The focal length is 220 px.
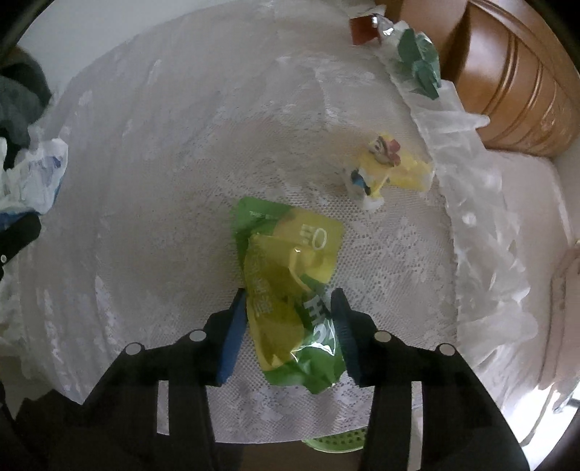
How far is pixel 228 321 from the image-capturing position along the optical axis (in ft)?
0.297

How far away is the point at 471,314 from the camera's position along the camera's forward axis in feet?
0.432

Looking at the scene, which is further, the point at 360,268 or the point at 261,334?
the point at 360,268

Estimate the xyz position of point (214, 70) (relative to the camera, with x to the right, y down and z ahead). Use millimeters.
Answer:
(-79, -179, 178)

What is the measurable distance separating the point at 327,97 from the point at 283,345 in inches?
7.64

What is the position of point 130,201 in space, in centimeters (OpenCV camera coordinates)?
(-13.6, -3.2, 15.5)

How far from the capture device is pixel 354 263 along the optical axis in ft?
0.476

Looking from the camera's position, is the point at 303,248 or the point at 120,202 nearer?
the point at 303,248

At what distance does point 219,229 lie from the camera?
0.150m

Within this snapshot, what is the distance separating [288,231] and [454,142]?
0.605 feet

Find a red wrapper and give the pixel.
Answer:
[362, 28]

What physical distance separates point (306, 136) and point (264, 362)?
15.6cm

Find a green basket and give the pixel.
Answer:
[336, 438]

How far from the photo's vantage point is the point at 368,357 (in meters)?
0.071

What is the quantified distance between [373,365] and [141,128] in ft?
0.841

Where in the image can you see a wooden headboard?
(525, 90)

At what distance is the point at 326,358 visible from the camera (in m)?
0.103

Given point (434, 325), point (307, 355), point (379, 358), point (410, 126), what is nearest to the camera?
point (379, 358)

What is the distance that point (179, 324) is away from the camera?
139mm

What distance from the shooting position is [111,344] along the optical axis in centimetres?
13.4
